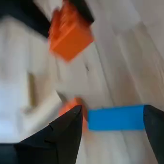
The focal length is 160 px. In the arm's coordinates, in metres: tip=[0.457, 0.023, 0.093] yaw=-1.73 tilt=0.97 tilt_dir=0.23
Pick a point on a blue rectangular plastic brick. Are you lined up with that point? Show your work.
Blue rectangular plastic brick: at (116, 118)
Where the gripper would land if lowered straight down: (143, 134)
Error right in the picture ≈ -0.023 m
Error up in the picture ≈ 0.018 m
Picture right, in the arm's axes = (cos(yaw), sin(yaw)) = (cos(-1.73), sin(-1.73)) = (-0.159, -0.987)
Picture up, in the arm's axes = (-sin(yaw), cos(yaw)) = (0.987, -0.159)
Move = error right · picture right + error up · picture up = -0.023 · (-0.159, -0.987) + 0.018 · (0.987, -0.159) = (0.021, 0.020) m
New position = tip + move = (0.457, 0.023) + (0.021, 0.020) = (0.478, 0.043) m
Distance to move = √(0.021² + 0.020²) = 0.029 m
Lined up (within 0.02 m)? 0.029 ≥ 0.02, so no
